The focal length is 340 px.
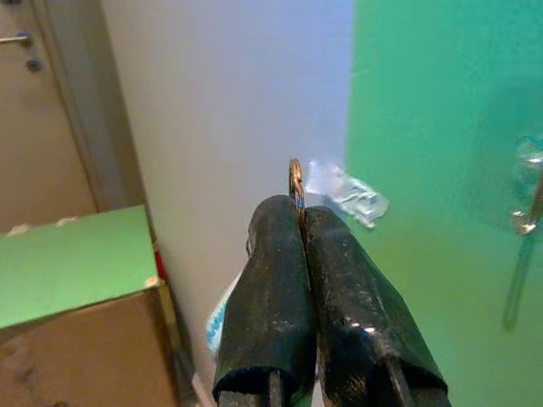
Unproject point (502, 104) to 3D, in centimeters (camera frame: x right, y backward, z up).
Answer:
(7.9, -11.6, 3.2)

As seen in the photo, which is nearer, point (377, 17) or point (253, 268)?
point (253, 268)

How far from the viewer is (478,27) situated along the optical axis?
0.382 ft

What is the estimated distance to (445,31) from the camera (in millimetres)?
126

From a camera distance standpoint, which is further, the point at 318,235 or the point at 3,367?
the point at 3,367

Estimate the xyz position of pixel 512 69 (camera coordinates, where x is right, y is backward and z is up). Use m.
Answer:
(0.079, -0.111, 0.042)

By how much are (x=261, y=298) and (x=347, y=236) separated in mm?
26

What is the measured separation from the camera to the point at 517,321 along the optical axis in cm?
12.9

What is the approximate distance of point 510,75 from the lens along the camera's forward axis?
0.368 ft

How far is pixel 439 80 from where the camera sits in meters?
0.13

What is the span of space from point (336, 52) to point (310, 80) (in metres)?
0.03

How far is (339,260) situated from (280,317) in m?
0.02

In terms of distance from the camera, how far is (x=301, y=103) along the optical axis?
0.723 feet

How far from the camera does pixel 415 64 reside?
0.14 m

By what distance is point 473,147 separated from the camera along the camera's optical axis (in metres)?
0.13

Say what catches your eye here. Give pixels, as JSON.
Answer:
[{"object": "key ring", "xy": [294, 181]}]

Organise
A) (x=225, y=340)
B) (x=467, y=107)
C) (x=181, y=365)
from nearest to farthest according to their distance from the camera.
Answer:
(x=225, y=340) → (x=467, y=107) → (x=181, y=365)

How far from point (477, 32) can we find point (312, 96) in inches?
4.04
